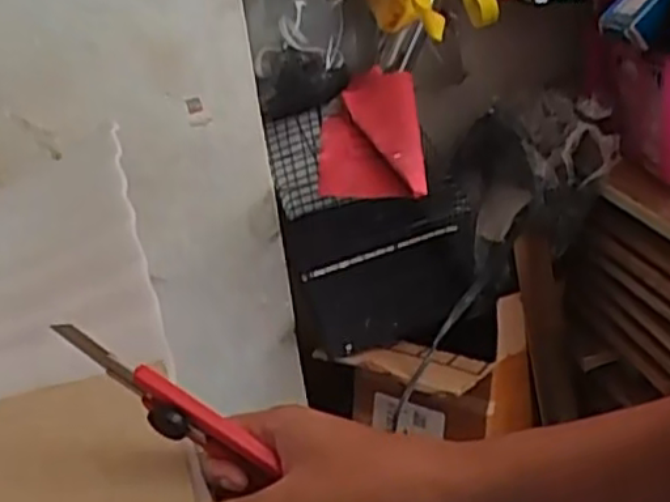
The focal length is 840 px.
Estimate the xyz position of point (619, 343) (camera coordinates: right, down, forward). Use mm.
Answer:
(333, 108, 953)

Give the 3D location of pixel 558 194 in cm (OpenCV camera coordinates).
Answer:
(24.4, -6.2, 90.1)

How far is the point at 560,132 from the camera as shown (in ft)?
2.952

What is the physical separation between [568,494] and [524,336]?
51.2 cm

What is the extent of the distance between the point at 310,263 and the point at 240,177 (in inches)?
4.42

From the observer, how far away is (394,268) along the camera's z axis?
916 millimetres

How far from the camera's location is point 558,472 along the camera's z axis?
418 mm

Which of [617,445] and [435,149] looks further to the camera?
[435,149]

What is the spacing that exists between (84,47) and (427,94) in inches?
15.65

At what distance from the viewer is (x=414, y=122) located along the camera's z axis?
973 mm

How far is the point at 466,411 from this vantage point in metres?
0.932

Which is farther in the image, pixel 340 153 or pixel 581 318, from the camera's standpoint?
pixel 581 318

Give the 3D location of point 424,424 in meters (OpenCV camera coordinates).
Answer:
(0.105, 0.203, 0.968)

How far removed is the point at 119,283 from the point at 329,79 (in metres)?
0.459

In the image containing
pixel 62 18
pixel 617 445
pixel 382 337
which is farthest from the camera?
pixel 382 337

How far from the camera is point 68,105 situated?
81.3cm

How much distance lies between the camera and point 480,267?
94.4 cm

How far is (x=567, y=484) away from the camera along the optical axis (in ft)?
1.375

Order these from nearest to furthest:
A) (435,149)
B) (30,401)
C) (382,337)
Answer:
(30,401) → (382,337) → (435,149)

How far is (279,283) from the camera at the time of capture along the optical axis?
37.76 inches

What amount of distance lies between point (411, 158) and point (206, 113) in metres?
0.203

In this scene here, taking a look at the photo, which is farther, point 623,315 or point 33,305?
point 623,315

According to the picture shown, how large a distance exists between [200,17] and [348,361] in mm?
391
